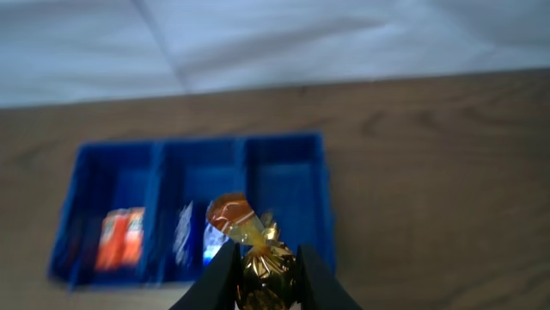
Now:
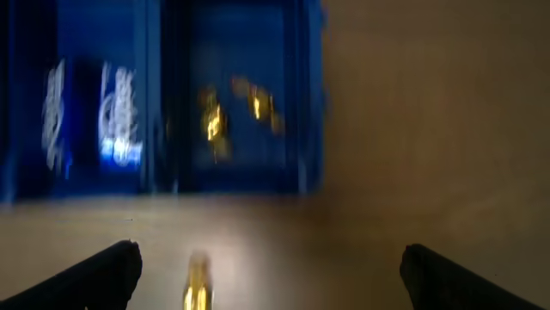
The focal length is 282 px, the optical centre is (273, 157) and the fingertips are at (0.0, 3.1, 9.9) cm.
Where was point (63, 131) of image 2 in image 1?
[187, 241]
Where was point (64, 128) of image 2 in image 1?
[188, 240]
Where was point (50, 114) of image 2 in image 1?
[181, 233]
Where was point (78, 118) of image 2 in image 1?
[195, 234]
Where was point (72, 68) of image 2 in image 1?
[196, 205]
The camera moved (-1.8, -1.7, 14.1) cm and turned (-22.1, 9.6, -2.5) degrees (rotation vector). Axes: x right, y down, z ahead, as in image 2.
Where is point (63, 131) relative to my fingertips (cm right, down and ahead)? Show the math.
Match in image 1: (187, 241)
Lens distortion: small
With the camera's turn undone = (187, 241) rotated by (22.1, -9.6, 2.5) degrees = (135, 126)
Disparity in x = 135 - 63 = 72 px
Pixels from centre = 135 - 273 = -138 px
Depth = (focal length * move right - pixels from centre * move ahead) / disparity = (282 * (-1.8) - (-138) * 14.1) / 72 = (-507.6 - (-1945.8)) / 72 = 1438.2 / 72 = 20.0 cm
Right of the camera ~ -15.1 cm
Down from the camera ~ -1.9 cm
Offset = (right, down, depth) - fingertips = (-15.1, -1.9, 20.0) - (0.0, 3.1, 9.9) = (-15.1, -5.0, 10.1) cm
If I closed now, would that point be between the fingertips? no
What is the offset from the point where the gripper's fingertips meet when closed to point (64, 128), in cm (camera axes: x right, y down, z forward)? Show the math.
Match in image 1: (188, 240)
Lens distortion: small
With the camera's turn undone = (188, 240) rotated by (22.1, -9.6, 2.5) degrees = (136, 125)
Disparity in x = 136 - 64 = 72 px
Pixels from centre = 136 - 273 = -137 px
Depth = (focal length * move right - pixels from centre * move ahead) / disparity = (282 * (-1.8) - (-137) * 14.1) / 72 = (-507.6 - (-1931.7)) / 72 = 1424.1 / 72 = 19.8 cm
Right of the camera ~ -14.9 cm
Down from the camera ~ -2.0 cm
Offset = (right, down, depth) - fingertips = (-14.9, -2.0, 19.8) - (0.0, 3.1, 9.9) = (-14.9, -5.1, 9.9) cm
If I closed now, would that point be between the fingertips? no
